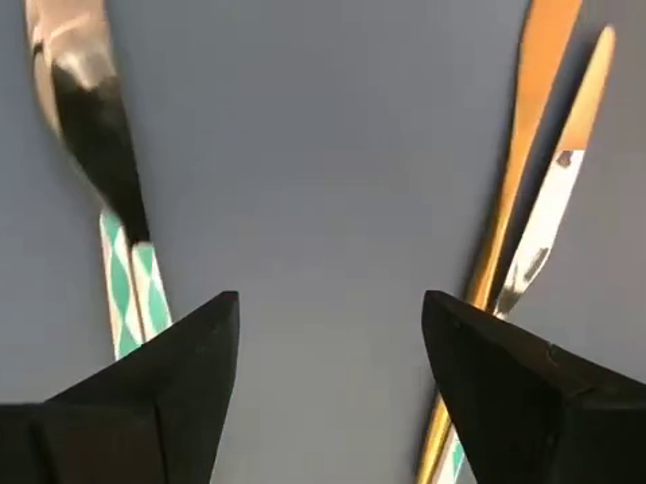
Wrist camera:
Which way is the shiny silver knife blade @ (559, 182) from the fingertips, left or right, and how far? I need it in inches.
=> right by 3.2 in
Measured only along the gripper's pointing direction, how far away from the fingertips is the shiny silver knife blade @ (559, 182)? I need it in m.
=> 0.057 m
